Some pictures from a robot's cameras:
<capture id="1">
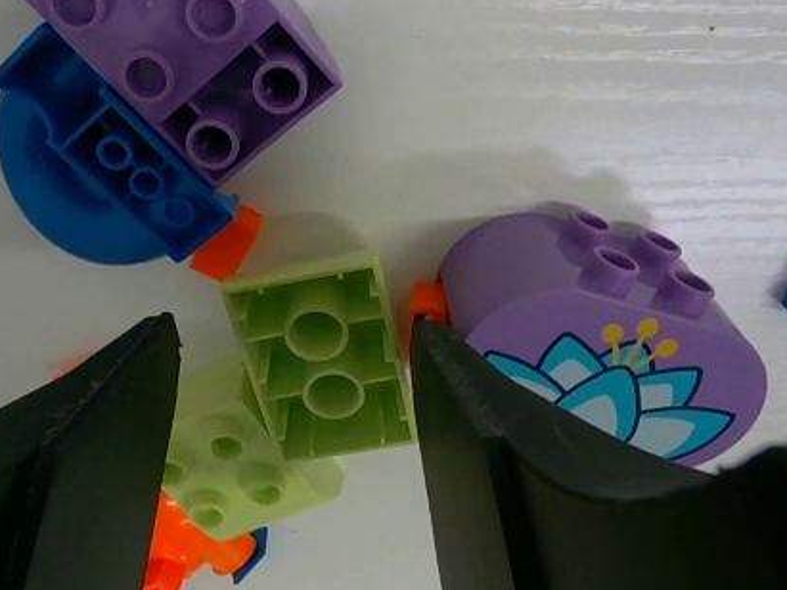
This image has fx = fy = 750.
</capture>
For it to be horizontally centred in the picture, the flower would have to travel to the left.
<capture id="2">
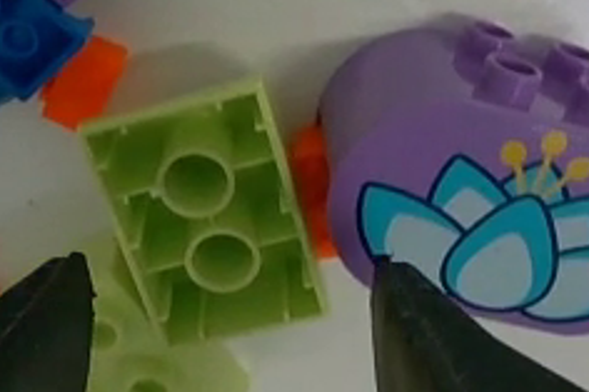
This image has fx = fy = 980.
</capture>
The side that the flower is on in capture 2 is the right.
